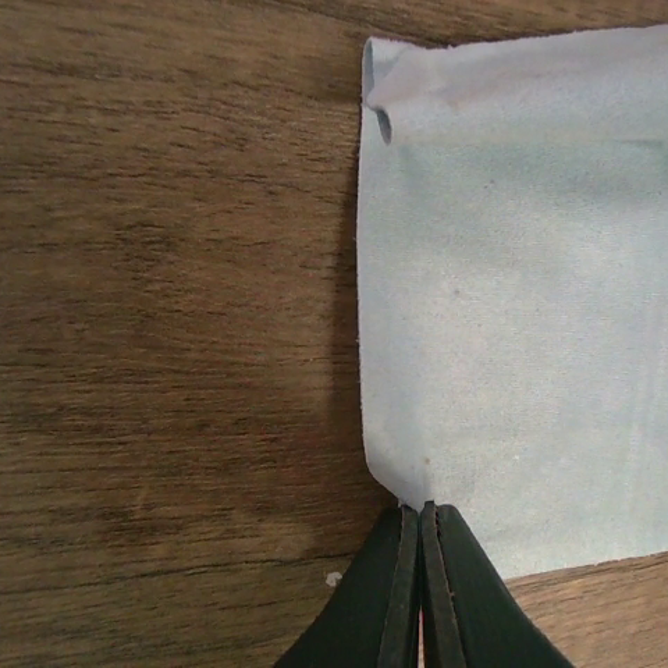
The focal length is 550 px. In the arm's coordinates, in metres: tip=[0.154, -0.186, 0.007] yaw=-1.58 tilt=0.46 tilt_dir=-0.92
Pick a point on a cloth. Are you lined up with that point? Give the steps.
Cloth: at (607, 216)
Where the gripper would land: (414, 530)
Gap right in the picture ≈ 0.038 m
Gap up in the picture ≈ 0.055 m
Picture right, in the arm's axes = (cos(yaw), sin(yaw)) = (cos(-1.58), sin(-1.58)) = (-0.009, -1.000)
Picture up, in the arm's axes = (-sin(yaw), cos(yaw)) = (1.000, -0.009)
Move = gap right × picture right + gap up × picture up = 0.038 × (-0.009, -1.000) + 0.055 × (1.000, -0.009) = (0.055, -0.038) m
Goal = tip + move = (0.154, -0.186) + (0.055, -0.038) = (0.209, -0.224) m
Distance to move = √(0.055² + (-0.038)²) = 0.067 m
Lined up (within 0.02 m)? 0.067 ≥ 0.02, so no
